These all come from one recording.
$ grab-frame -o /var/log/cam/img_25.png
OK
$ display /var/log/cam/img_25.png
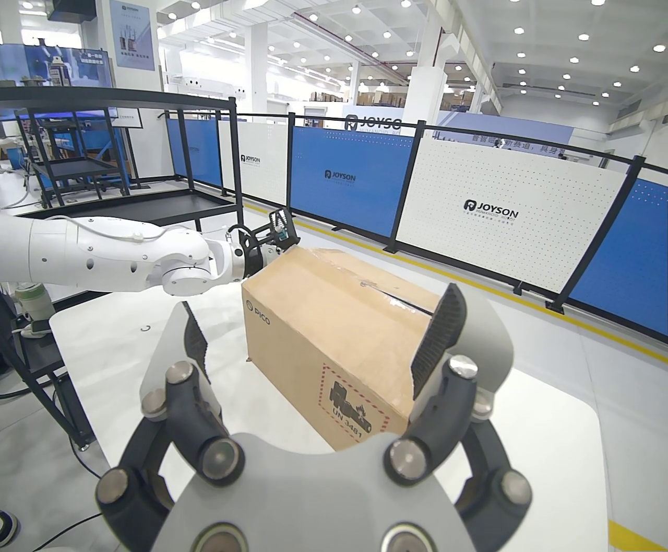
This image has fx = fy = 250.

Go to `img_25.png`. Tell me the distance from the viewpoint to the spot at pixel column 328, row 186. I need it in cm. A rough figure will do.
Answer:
approximately 289 cm
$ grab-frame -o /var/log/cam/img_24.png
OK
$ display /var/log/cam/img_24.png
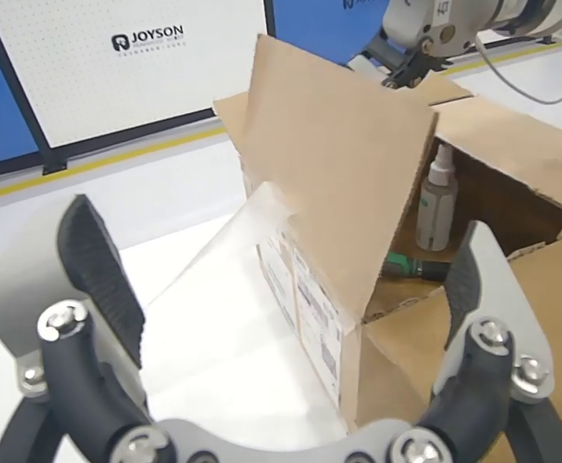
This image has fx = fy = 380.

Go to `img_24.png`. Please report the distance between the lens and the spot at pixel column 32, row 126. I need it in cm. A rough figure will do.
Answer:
approximately 204 cm
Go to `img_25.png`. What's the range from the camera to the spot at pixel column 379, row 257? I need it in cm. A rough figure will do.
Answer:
approximately 241 cm
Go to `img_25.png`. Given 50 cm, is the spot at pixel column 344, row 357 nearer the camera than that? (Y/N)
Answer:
Y
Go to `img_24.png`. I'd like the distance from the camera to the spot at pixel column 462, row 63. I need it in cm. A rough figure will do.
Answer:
approximately 307 cm
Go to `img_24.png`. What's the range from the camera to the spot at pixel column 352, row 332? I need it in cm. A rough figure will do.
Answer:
approximately 22 cm
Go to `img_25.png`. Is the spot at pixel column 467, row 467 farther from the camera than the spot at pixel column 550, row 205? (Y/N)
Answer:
N
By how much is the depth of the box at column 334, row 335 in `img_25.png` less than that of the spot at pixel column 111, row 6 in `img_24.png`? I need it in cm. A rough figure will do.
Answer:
161 cm
